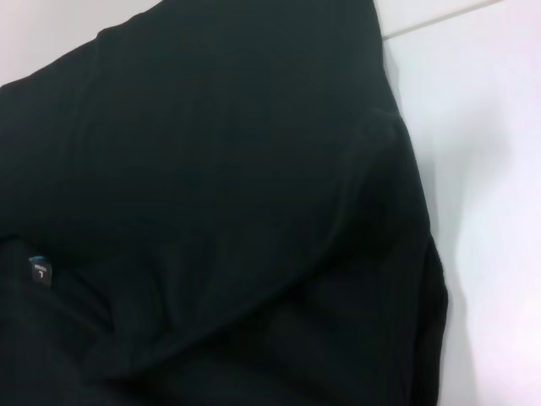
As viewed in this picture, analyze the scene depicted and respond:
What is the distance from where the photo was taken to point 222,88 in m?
0.41

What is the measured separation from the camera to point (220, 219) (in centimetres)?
33.0

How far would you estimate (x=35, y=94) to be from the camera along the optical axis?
1.839 ft

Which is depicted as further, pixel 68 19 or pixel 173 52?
pixel 68 19

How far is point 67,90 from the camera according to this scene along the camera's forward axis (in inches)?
20.86

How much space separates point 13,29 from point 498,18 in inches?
26.37

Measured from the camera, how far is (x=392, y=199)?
27.6 centimetres

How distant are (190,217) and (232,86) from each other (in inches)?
4.65

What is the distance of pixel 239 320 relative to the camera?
278mm

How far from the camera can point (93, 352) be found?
0.31 meters

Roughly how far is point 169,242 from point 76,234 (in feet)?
0.32

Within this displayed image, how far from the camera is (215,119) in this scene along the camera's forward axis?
388 millimetres

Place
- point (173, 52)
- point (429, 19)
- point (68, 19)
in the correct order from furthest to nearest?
1. point (68, 19)
2. point (173, 52)
3. point (429, 19)

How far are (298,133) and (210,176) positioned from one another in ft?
0.23

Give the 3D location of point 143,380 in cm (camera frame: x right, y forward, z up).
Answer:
(-7.3, 28.7, -9.8)

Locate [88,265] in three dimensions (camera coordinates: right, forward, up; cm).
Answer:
(-13.3, 36.7, -4.3)

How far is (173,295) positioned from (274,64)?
7.63 inches

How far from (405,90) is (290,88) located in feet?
0.29

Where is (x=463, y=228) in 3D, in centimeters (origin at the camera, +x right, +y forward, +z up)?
(9.3, 25.5, -1.2)

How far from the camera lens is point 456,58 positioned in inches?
12.37

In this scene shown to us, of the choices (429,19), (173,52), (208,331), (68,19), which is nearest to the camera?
(208,331)

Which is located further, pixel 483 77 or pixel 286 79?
pixel 286 79

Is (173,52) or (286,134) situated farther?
(173,52)
